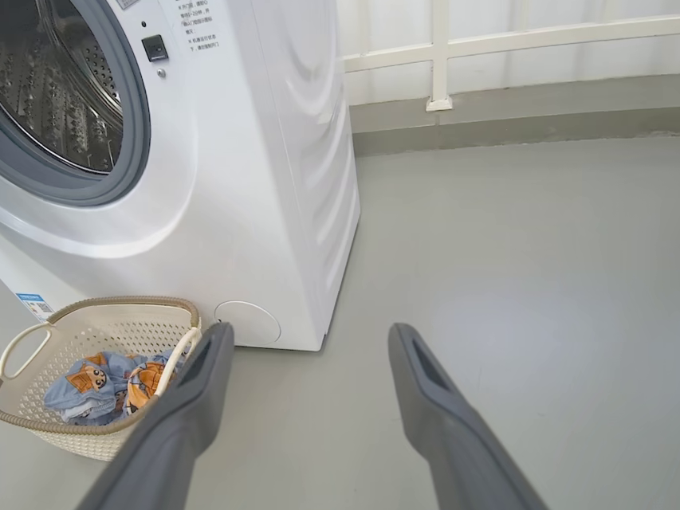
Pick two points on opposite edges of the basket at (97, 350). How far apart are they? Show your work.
Physical size ≈ 22.4 cm
Edge pixels: (39, 436), (134, 297)
Apparent size = √((134 - 39)² + (436 - 297)²) = 168 px
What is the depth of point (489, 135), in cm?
100.6
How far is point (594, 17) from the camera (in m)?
0.922
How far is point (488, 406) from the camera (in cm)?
49.1
